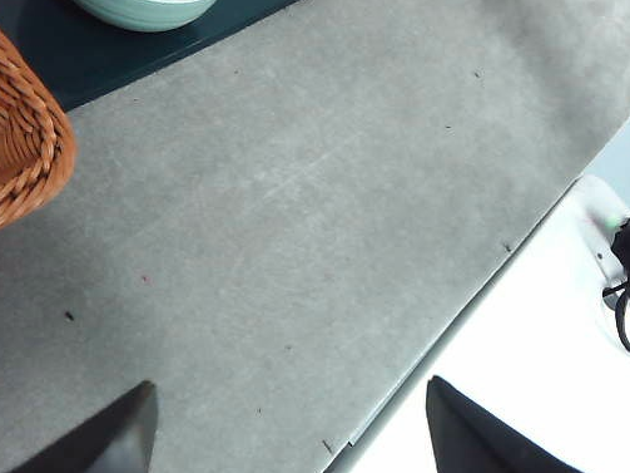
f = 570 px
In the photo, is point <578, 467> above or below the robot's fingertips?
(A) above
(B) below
(B)

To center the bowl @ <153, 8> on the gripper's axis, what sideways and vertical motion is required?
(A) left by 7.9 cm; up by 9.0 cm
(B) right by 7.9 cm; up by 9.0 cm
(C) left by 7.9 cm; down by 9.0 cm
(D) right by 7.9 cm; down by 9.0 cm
(A)

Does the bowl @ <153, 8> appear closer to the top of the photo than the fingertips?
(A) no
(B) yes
(B)

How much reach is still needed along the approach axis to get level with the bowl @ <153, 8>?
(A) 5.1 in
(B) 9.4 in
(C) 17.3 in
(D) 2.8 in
(B)

